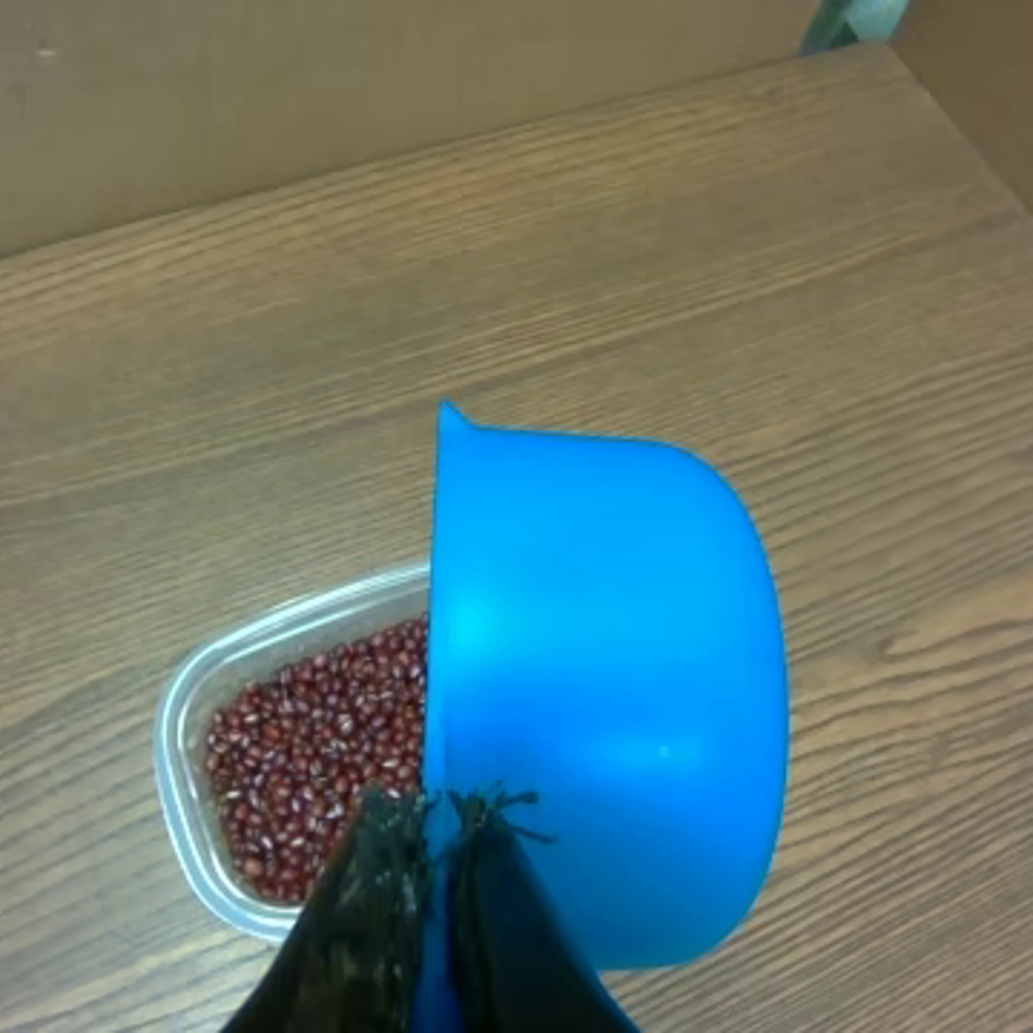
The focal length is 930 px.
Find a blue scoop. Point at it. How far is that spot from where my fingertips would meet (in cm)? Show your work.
Where the fingertips would meet: at (451, 853), depth ≈ 9.5 cm
Blue scoop: at (606, 618), depth ≈ 9.6 cm
Forward = object depth - fingertip depth = 9.6 - 9.5 = 0.1 cm
Right of the fingertips ≈ 1.6 cm
Down from the fingertips ≈ -2.4 cm
Distance = √(forward² + right² + down²) = √(0.1² + 1.6² + (-2.4)²) = 2.9 cm
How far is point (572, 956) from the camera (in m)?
0.063
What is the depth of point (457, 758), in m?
0.091
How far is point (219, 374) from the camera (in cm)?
49.1
